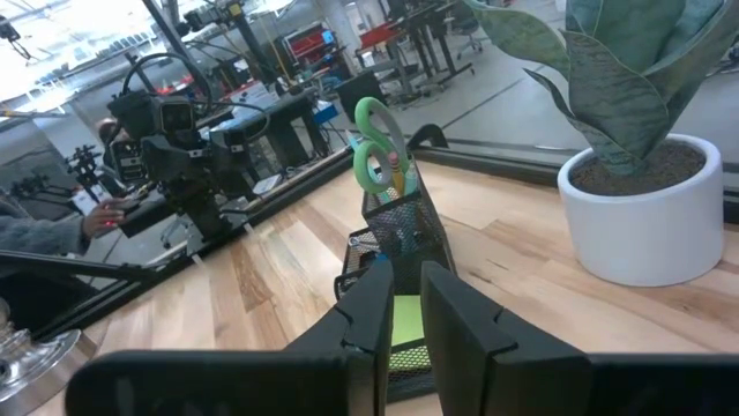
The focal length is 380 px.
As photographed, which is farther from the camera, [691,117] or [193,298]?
[691,117]

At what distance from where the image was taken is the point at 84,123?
3422 mm

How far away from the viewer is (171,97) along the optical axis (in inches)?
21.54

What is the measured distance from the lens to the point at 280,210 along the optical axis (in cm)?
75.1

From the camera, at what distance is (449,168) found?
578 mm

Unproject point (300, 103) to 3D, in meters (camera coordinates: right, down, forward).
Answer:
(-0.246, -0.378, 1.323)

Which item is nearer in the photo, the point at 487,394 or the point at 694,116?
the point at 487,394

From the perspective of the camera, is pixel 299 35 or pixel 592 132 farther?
pixel 299 35

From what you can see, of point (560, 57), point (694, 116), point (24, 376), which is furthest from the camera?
point (694, 116)

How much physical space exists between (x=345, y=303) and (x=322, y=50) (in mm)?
3855

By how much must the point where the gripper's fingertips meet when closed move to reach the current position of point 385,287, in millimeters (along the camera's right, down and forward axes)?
(-7, -1, -24)

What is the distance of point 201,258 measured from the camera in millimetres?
704

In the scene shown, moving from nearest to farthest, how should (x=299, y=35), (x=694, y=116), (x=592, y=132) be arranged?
1. (x=592, y=132)
2. (x=694, y=116)
3. (x=299, y=35)

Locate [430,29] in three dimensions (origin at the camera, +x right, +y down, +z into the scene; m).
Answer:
(0.628, -1.901, 3.922)

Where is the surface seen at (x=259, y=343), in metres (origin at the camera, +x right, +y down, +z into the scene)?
(-0.120, 0.143, 0.401)

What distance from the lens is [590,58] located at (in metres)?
0.21

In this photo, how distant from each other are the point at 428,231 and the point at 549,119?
8.769 feet

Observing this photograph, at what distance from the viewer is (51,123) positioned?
3.32m

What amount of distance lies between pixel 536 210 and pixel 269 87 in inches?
46.85

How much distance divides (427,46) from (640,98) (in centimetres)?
413.4

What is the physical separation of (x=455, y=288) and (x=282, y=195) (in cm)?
72.8

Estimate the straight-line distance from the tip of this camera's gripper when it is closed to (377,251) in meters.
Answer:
0.32

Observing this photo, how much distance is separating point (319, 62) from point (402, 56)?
0.95 m

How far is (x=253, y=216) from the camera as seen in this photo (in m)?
0.74

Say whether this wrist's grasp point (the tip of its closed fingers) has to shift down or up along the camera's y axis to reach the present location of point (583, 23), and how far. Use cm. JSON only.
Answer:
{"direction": "up", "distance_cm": 12.8}

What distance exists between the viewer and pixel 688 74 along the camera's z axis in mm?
215

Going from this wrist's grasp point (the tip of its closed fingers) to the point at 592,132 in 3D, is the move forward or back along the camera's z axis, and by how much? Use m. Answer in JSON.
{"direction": "forward", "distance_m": 0.140}
